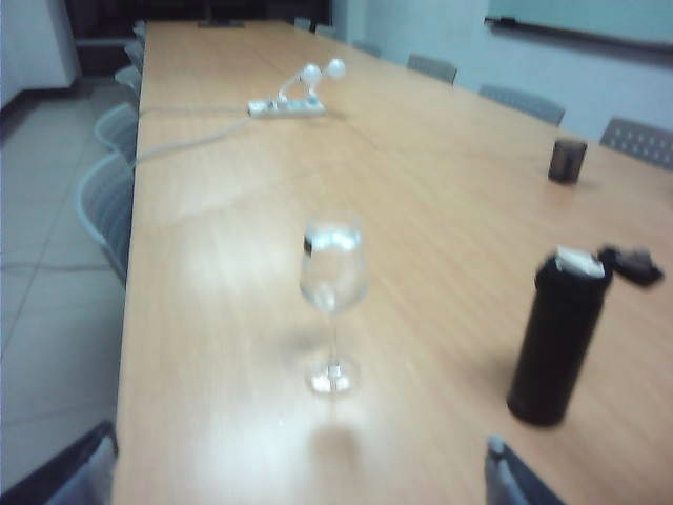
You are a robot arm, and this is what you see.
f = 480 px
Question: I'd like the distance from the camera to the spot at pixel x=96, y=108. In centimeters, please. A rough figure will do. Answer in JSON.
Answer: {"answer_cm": 467}

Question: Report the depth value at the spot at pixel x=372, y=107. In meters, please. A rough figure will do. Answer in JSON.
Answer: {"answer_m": 1.87}

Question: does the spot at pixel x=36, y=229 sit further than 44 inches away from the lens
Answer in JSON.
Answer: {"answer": true}

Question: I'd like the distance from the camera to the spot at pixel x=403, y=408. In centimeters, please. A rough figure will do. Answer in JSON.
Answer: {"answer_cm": 56}

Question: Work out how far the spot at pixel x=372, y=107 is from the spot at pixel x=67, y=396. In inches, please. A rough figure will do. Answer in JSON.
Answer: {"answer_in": 58}

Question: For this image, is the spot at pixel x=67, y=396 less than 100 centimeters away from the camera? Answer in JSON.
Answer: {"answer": false}

